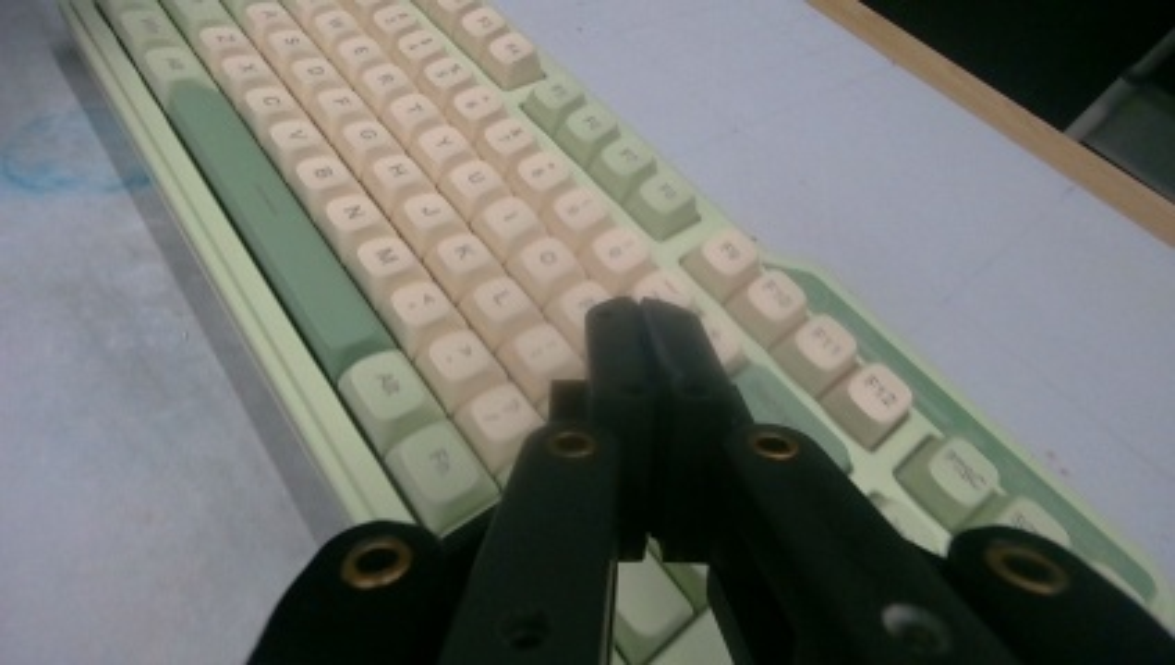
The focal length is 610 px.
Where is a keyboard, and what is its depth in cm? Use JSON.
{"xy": [422, 200], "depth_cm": 17.8}
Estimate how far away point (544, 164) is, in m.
0.191
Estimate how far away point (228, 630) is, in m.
0.134
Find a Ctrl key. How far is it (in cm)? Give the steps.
Position in the image: (447, 486)
Endpoints: (408, 497), (473, 454)
Apparent size = √((473 - 408)² + (497 - 454)²) = 78 px
Real size ≈ 1.7 cm
Depth = focal length × real size / apparent size = 610 × 1.7 / 78 = 13.3 cm
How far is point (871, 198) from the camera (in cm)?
27.5
